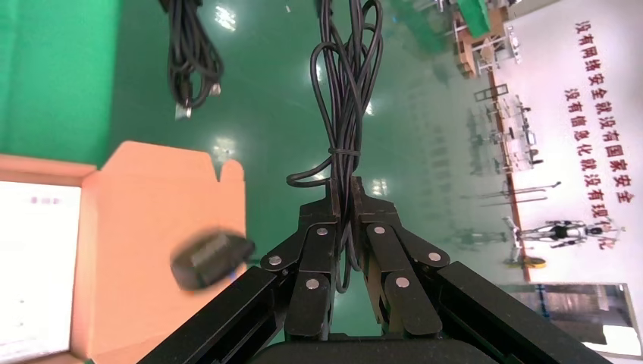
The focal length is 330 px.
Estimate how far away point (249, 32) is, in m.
0.806
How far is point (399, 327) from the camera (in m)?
0.078
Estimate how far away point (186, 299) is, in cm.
51.1
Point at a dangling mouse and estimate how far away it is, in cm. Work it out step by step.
Pixel: (211, 259)
Endpoints: (175, 279), (244, 237)
Apparent span = √((244 − 175)² + (279 − 237)²) = 81 px
Actual span ≈ 14.3 cm
Distance = focal length × actual span / apparent span = 330 × 14.3 / 81 = 58.3 cm
